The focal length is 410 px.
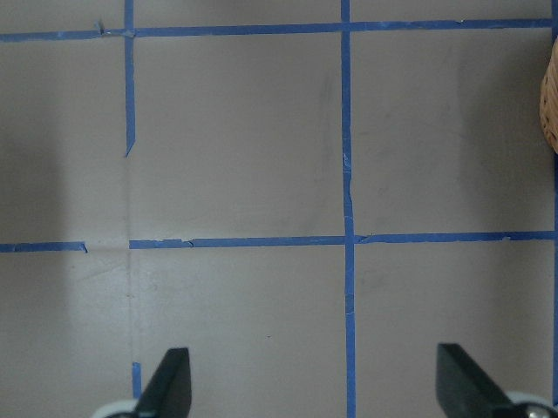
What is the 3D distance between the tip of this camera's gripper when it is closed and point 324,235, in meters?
0.30

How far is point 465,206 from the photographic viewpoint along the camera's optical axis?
45.7 cm

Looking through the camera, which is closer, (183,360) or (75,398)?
(183,360)

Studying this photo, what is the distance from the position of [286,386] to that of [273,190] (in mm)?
226

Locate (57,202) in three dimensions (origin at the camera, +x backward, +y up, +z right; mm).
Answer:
(-461, 8, -254)

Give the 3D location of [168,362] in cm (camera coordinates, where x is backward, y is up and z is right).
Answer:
(-13.3, -5.1, -3.7)

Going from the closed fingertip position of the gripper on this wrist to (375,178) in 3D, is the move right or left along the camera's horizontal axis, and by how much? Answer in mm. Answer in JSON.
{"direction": "right", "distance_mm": 95}

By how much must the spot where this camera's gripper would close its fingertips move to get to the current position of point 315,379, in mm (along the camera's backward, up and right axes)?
(-306, -138, 28)

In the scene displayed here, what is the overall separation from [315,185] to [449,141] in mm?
158

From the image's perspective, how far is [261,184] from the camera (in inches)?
18.03

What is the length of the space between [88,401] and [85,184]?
0.831 feet

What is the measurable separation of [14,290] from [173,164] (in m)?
0.24

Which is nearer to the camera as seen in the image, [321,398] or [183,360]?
[183,360]

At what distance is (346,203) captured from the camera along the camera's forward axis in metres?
0.46

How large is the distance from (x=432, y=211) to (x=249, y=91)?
0.24 metres

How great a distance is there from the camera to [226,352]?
466 millimetres

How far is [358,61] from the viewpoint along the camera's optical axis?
1.482 feet

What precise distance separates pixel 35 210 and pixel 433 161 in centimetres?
45.5

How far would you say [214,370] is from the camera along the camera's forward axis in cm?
46.7

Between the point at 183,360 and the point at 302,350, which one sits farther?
the point at 302,350

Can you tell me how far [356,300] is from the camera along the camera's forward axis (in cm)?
46.2

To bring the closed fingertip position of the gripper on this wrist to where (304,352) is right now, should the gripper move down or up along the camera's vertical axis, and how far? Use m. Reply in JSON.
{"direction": "down", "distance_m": 0.107}

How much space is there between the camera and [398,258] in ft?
1.51

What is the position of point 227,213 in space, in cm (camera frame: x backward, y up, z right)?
(-45.9, -0.5, -6.1)

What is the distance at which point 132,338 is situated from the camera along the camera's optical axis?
1.529 feet
